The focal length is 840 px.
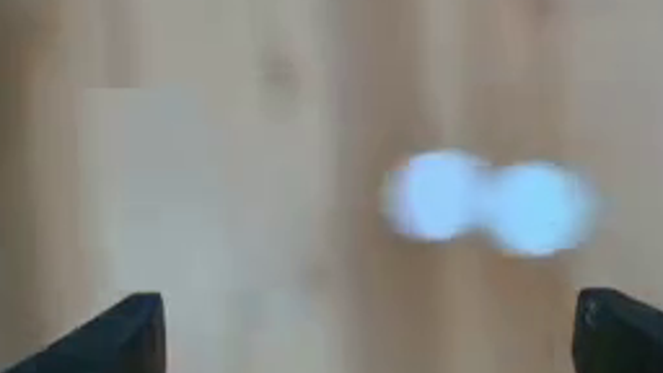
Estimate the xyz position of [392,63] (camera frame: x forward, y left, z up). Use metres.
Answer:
(0.311, -0.022, 0.045)

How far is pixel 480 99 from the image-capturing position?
309 mm

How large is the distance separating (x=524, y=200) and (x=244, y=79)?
0.392 feet

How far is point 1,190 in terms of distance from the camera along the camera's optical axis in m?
0.319

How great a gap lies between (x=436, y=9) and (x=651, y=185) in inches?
3.93

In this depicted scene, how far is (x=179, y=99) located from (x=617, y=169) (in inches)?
6.39

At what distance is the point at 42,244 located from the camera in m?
0.317

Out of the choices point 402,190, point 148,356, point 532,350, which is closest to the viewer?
point 148,356

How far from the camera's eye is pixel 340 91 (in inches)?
12.27

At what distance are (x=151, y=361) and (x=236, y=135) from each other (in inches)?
8.77

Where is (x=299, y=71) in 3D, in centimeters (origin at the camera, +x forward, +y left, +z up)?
(31.3, 1.2, 4.3)

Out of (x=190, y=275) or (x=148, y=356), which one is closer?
(x=148, y=356)

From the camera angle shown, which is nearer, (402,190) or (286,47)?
(402,190)

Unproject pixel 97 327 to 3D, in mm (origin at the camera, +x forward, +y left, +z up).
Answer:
(93, 26, -16)

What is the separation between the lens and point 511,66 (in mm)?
308

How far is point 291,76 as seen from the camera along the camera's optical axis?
313 mm

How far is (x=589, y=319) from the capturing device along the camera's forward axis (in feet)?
0.343

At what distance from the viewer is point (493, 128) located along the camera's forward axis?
12.15 inches

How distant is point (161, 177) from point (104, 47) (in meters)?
0.054

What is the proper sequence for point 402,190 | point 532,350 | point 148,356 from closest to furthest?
point 148,356 < point 402,190 < point 532,350

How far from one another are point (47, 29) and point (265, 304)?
0.134 metres

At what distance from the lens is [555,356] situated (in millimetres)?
307

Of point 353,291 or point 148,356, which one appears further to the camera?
point 353,291
